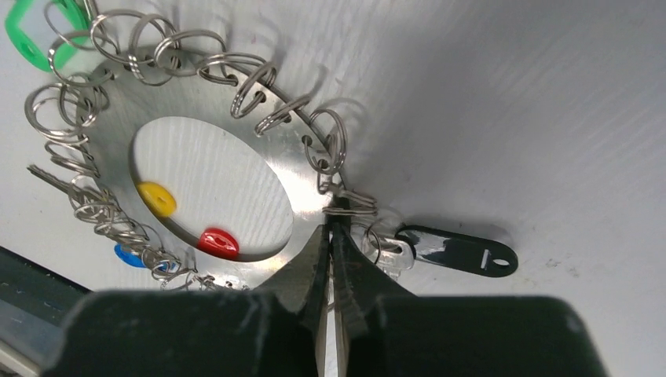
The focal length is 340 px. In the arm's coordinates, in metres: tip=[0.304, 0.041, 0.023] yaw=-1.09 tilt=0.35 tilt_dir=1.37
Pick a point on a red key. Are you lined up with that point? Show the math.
Red key: pixel (218, 243)
Spot straight below the gripper: (334, 221)
Gap right in the image ≈ -0.066 m
Gap up in the image ≈ -0.031 m
Image right, in the arm's axes = (cos(yaw), sin(yaw)) = (cos(-1.09), sin(-1.09)) = (0.462, -0.887)
Image up, in the arm's axes = (-sin(yaw), cos(yaw)) = (0.887, 0.462)
Move = gap right * image right + gap up * image up = -0.066 * (0.462, -0.887) + (-0.031) * (0.887, 0.462) = (-0.058, 0.044) m
New position = tip + move = (0.304, 0.041) + (-0.058, 0.044) = (0.246, 0.085) m
Distance to move = sqrt((-0.058)^2 + 0.044^2) = 0.073 m
Lined up (within 0.02 m)? 0.073 >= 0.02, so no
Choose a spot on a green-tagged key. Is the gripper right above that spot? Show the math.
Green-tagged key: pixel (31, 33)
Spot straight below the gripper: (334, 221)
Gap right in the image ≈ -0.123 m
Gap up in the image ≈ 0.074 m
Image right, in the arm's axes = (cos(yaw), sin(yaw)) = (cos(-1.09), sin(-1.09)) = (0.462, -0.887)
Image up, in the arm's axes = (-sin(yaw), cos(yaw)) = (0.887, 0.462)
Move = gap right * image right + gap up * image up = -0.123 * (0.462, -0.887) + 0.074 * (0.887, 0.462) = (0.009, 0.143) m
New position = tip + move = (0.304, 0.041) + (0.009, 0.143) = (0.313, 0.184) m
Distance to move = sqrt(0.009^2 + 0.143^2) = 0.143 m
Lined up (within 0.02 m)? 0.143 >= 0.02, so no
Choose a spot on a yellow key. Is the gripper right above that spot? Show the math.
Yellow key: pixel (158, 198)
Spot straight below the gripper: (334, 221)
Gap right in the image ≈ -0.097 m
Gap up in the image ≈ -0.007 m (measured parallel to the ground, though from here the point appears above the landing spot)
Image right, in the arm's axes = (cos(yaw), sin(yaw)) = (cos(-1.09), sin(-1.09)) = (0.462, -0.887)
Image up, in the arm's axes = (-sin(yaw), cos(yaw)) = (0.887, 0.462)
Move = gap right * image right + gap up * image up = -0.097 * (0.462, -0.887) + (-0.007) * (0.887, 0.462) = (-0.051, 0.083) m
New position = tip + move = (0.304, 0.041) + (-0.051, 0.083) = (0.253, 0.124) m
Distance to move = sqrt((-0.051)^2 + 0.083^2) = 0.097 m
Lined up (within 0.02 m)? 0.097 >= 0.02, so no
